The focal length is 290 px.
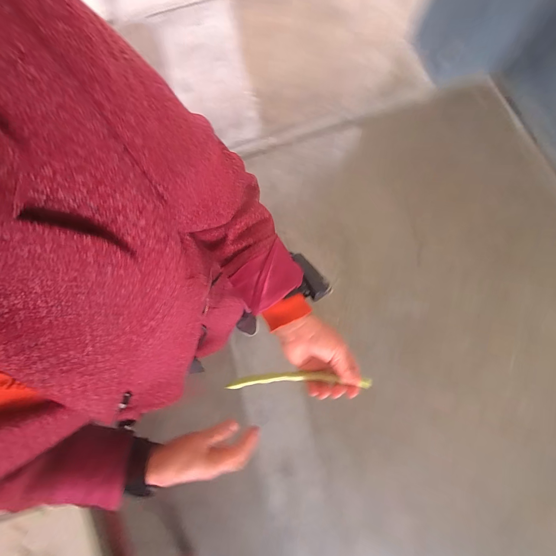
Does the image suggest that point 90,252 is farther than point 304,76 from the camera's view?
No

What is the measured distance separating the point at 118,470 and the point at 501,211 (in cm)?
193.2

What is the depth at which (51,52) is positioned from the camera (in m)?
0.114

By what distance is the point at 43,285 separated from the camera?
0.158 meters

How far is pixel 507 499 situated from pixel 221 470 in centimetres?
157.4

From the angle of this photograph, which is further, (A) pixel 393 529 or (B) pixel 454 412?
(B) pixel 454 412

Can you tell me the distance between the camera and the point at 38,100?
116 millimetres

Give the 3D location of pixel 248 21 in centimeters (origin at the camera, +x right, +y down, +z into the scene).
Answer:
(-15.8, -136.5, 153.2)

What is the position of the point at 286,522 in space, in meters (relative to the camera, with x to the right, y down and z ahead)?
(0.032, 0.922, 1.090)

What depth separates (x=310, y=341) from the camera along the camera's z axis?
1.196 ft

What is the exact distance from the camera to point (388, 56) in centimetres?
150.6

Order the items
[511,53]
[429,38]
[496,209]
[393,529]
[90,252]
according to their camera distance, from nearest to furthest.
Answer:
[90,252] → [393,529] → [511,53] → [429,38] → [496,209]

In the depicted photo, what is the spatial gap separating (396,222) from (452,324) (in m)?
0.689

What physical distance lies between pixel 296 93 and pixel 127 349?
1563mm

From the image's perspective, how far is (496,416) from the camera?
56.86 inches

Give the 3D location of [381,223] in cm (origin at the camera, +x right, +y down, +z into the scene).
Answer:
(51.1, -27.1, 142.7)

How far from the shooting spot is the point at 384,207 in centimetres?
145.0

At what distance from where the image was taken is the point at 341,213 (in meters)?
1.342

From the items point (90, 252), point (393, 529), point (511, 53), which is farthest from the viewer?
point (511, 53)

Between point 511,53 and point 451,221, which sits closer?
point 511,53

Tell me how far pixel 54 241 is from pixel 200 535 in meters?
1.317

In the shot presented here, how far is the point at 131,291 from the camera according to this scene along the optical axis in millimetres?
178

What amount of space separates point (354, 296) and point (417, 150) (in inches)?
37.84
